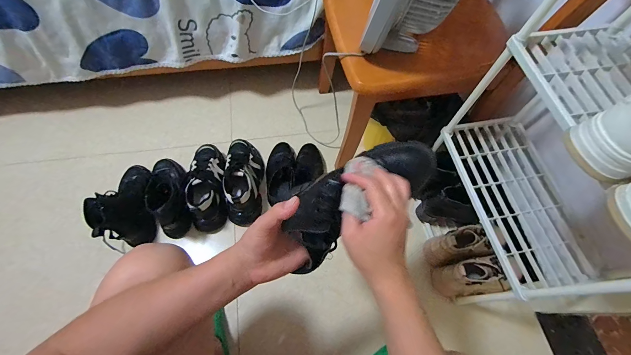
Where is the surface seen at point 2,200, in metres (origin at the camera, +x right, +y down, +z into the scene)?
(-1.010, 0.075, 0.911)

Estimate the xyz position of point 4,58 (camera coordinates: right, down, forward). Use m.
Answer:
(-0.879, -0.336, 0.798)

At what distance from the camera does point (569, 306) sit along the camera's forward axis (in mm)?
670

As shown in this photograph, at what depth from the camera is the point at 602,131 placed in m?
0.338

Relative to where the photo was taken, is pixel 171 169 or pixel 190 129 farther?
pixel 190 129

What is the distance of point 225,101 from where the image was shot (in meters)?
1.047

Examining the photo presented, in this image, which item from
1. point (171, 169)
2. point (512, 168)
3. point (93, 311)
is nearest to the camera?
point (93, 311)

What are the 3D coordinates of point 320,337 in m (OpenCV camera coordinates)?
(0.014, 0.428, 0.754)

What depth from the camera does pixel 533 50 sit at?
46.4 centimetres

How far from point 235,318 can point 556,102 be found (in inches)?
31.77

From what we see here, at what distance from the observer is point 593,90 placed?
431 millimetres

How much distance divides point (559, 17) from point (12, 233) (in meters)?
1.461

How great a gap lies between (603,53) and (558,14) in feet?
0.348

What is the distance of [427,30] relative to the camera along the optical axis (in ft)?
1.732

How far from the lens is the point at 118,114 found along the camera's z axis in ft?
3.467

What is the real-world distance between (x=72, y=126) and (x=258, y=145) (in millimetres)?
678

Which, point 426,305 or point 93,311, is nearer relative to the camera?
point 93,311

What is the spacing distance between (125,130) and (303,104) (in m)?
0.677

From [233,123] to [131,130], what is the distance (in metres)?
0.415

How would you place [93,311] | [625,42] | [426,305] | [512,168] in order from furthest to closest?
[426,305] > [512,168] > [625,42] > [93,311]

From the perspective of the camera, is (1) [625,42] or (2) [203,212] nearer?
(1) [625,42]

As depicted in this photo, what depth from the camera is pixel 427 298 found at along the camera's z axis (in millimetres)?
785

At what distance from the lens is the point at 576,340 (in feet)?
2.469
